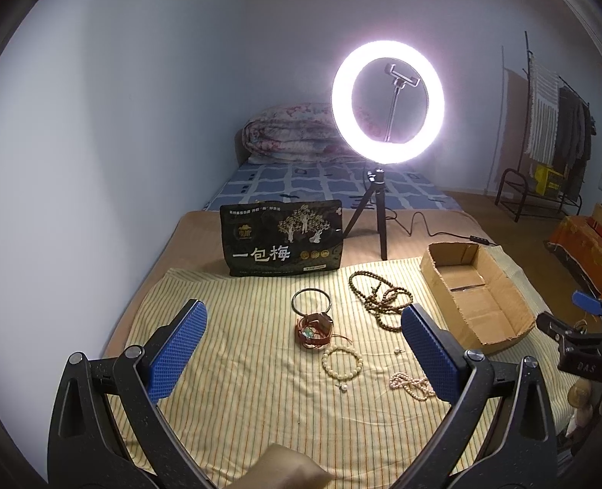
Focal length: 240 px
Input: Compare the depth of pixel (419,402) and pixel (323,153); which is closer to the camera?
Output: Pixel (419,402).
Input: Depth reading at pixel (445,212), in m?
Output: Roughly 0.721 m.
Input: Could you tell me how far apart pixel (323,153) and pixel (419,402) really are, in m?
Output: Roughly 1.199 m.
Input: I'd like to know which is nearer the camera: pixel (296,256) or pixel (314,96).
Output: Pixel (296,256).
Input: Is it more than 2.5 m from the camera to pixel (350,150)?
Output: No.
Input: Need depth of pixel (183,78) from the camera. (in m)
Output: Roughly 0.534 m.
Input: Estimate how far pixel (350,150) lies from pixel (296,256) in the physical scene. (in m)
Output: Roughly 0.958 m.
